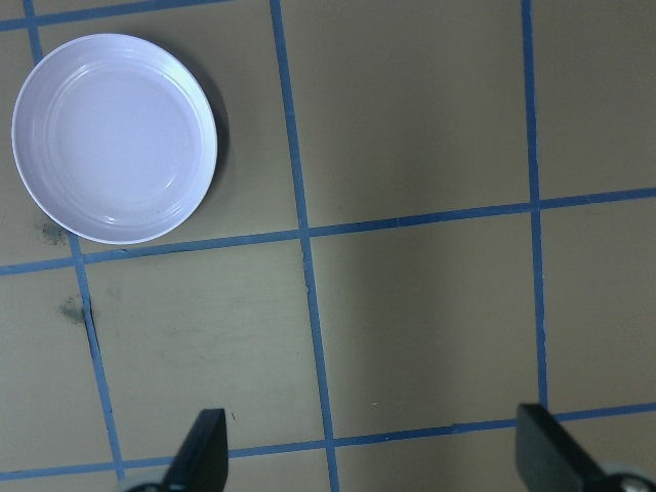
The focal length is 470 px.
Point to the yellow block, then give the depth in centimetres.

Not in this picture

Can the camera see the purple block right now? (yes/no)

No

